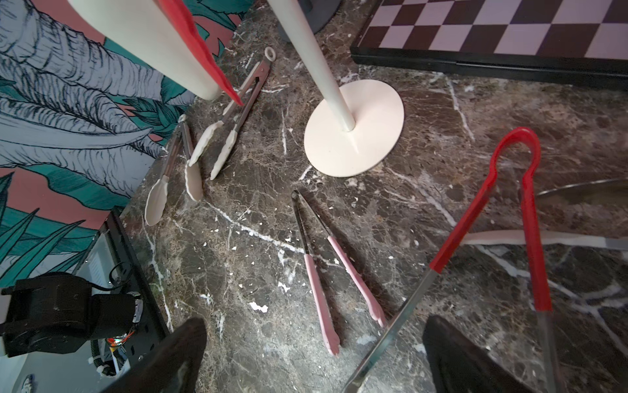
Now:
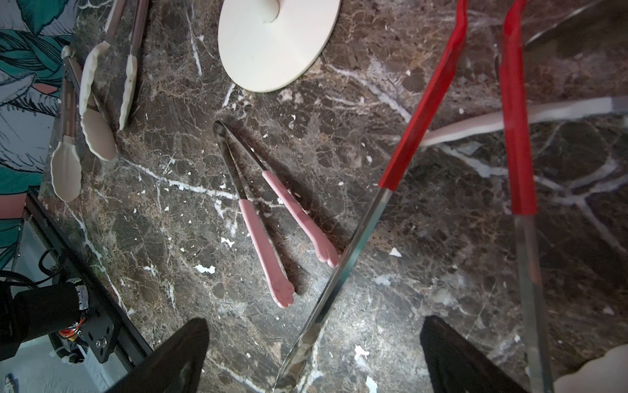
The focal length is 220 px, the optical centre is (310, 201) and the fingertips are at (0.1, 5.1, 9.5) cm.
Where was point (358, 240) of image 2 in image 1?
[406, 309]
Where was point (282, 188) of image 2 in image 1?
[342, 252]
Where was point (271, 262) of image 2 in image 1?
[324, 312]
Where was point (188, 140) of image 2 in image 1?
[265, 198]
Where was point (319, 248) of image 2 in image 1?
[372, 308]
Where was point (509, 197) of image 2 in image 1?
[532, 296]
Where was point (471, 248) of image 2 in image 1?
[502, 334]
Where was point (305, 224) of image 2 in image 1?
[361, 285]
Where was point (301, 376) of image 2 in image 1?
out of view
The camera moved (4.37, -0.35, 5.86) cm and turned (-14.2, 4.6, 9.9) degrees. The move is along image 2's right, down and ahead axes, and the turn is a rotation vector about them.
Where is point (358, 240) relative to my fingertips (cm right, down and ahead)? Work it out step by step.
Match in image 1: (406, 309)
Lens distortion: small
With the camera's turn undone = (406, 309) rotated by (14.2, -4.6, -9.9) degrees = (390, 231)
Parallax in x = 390 - 358 = 32 px
Pixels from centre = 390 - 310 = 80 px
Depth = (focal length · move right - pixels from centre · move ahead) / parallax = (220 · 4.37 - 80 · 5.86) / 32 = (961.4 - 468.8) / 32 = 492.6 / 32 = 15.4 cm
Right of the camera ≈ 3.3 cm
Down from the camera ≈ 2.5 cm
From the fingertips = (right, down, depth) - fingertips = (3.3, 2.5, 15.4) - (0.1, 5.1, 9.5) = (3.2, -2.6, 5.9) cm
Is that point where the fingertips would close? no
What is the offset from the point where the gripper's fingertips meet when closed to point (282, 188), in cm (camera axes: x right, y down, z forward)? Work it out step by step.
Match in image 1: (342, 252)
Lens distortion: small
With the camera's turn undone = (342, 252) rotated by (14.2, -4.6, -9.9) degrees = (327, 192)
Parallax in x = 327 - 282 = 45 px
Pixels from centre = 327 - 310 = 17 px
Depth = (focal length · move right - pixels from centre · move ahead) / parallax = (220 · 4.37 - 17 · 5.86) / 45 = (961.4 - 99.62) / 45 = 861.78 / 45 = 19.2 cm
Right of the camera = (x - centre x) · depth / focal length = (282 - 310) · 19.2 / 220 = -2.4 cm
Down from the camera = (y - centre y) · depth / focal length = (188 - 201) · 19.2 / 220 = -1.1 cm
From the fingertips = (right, down, depth) - fingertips = (-2.4, -1.1, 19.2) - (0.1, 5.1, 9.5) = (-2.5, -6.2, 9.7) cm
Is that point where the fingertips would close? no
